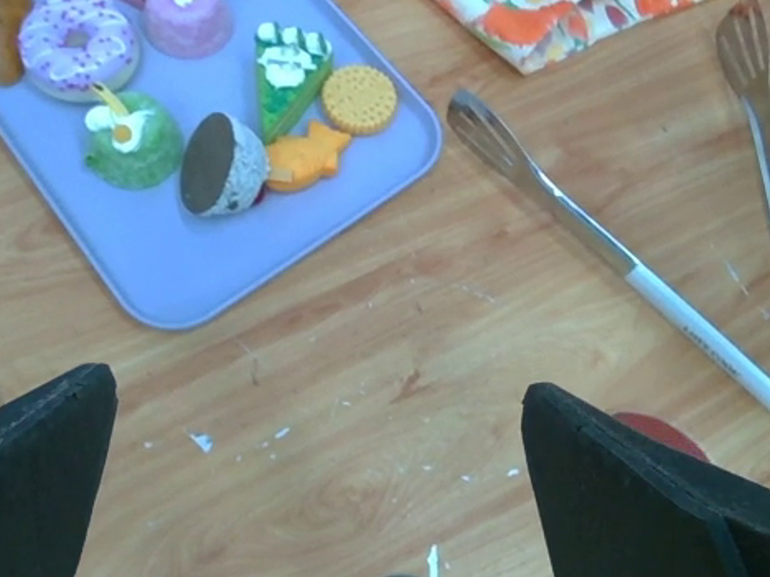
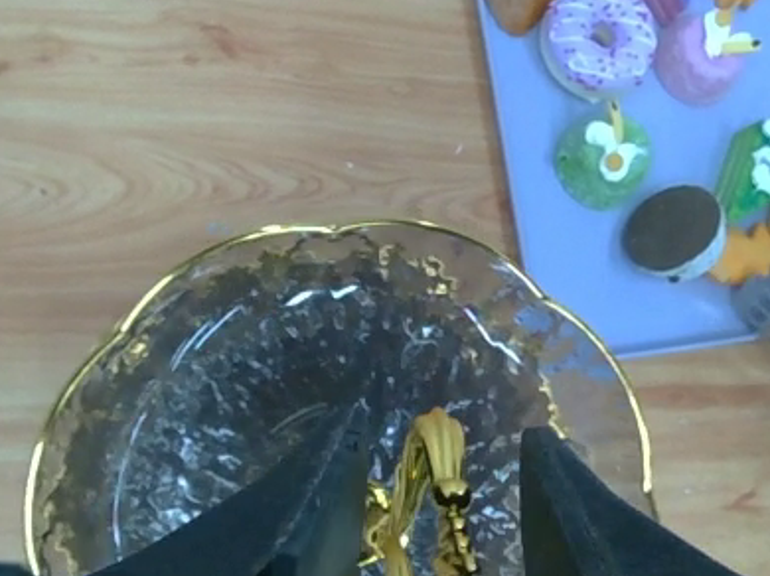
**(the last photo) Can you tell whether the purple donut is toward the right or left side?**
right

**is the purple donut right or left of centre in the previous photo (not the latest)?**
left

